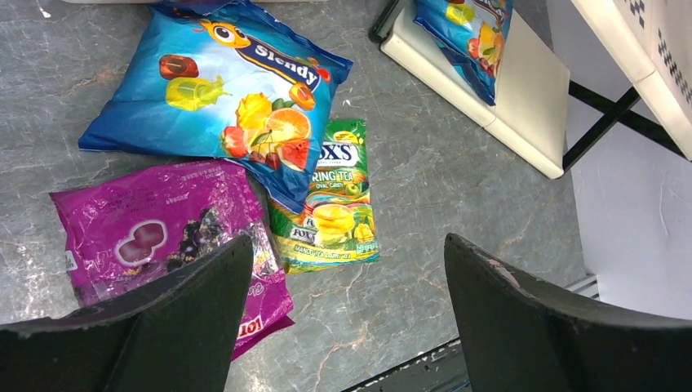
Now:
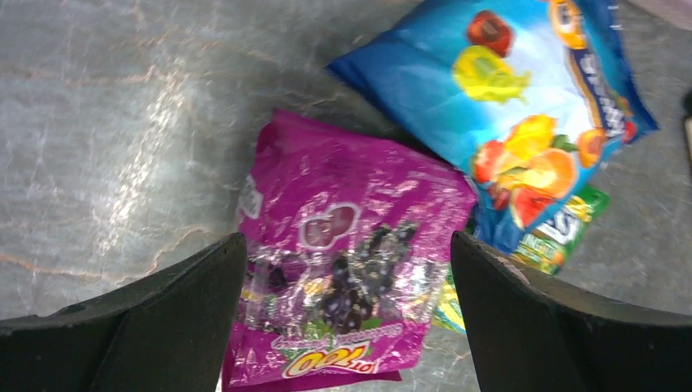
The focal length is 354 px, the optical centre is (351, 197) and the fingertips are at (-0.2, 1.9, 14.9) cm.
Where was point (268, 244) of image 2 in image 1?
[98, 280]
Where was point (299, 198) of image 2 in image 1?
[100, 236]
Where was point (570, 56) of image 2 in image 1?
[242, 53]
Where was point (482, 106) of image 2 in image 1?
[203, 111]
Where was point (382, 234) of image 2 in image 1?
[192, 229]
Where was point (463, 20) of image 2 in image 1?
[154, 68]
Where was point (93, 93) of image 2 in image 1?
out of view
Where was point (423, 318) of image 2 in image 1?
[274, 269]
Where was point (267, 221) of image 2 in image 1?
[86, 264]
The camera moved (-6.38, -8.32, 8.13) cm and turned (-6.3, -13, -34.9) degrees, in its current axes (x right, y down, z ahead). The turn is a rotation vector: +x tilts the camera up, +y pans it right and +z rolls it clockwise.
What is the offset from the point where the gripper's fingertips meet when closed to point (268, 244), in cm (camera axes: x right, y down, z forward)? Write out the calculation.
Match in image 1: (98, 280)
Lens distortion: small
Without the rotation = (98, 280) rotated by (6.3, 13, 34.9) degrees = (209, 117)
Parallax in y = 117 - 244 = -127 px
Pixels from centre = 117 - 197 = -80 px
Depth = (focal length × move down - pixels from centre × move ahead) / parallax = (354 × (-8.32) - (-80) × 8.13) / (-127) = (-2945.28 - (-650.4)) / (-127) = -2294.88 / (-127) = 18.1 cm
Right of the camera = (x - centre x) × depth / focal length = (268 - 351) × 18.1 / 354 = -4.2 cm
Down from the camera = (y - centre y) × depth / focal length = (244 - 197) × 18.1 / 354 = 2.4 cm
Offset = (right, down, depth) - fingertips = (-4.2, 2.4, 18.1) - (-0.2, 1.9, 14.9) = (-4.0, 0.5, 3.2) cm
Between the fingers? no
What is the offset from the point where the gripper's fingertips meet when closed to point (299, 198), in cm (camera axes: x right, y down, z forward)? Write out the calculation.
Match in image 1: (100, 236)
Lens distortion: small
Without the rotation = (100, 236) rotated by (6.3, 13, 34.9) degrees = (230, 84)
Parallax in y = 84 - 198 = -114 px
Pixels from centre = 84 - 197 = -113 px
Depth = (focal length × move down - pixels from centre × move ahead) / parallax = (354 × (-8.32) - (-113) × 8.13) / (-114) = (-2945.28 - (-918.69)) / (-114) = -2026.59 / (-114) = 17.8 cm
Right of the camera = (x - centre x) × depth / focal length = (299 - 351) × 17.8 / 354 = -2.6 cm
Down from the camera = (y - centre y) × depth / focal length = (198 - 197) × 17.8 / 354 = 0.1 cm
Offset = (right, down, depth) - fingertips = (-2.6, 0.1, 17.8) - (-0.2, 1.9, 14.9) = (-2.4, -1.8, 2.9) cm
Between the fingers? no
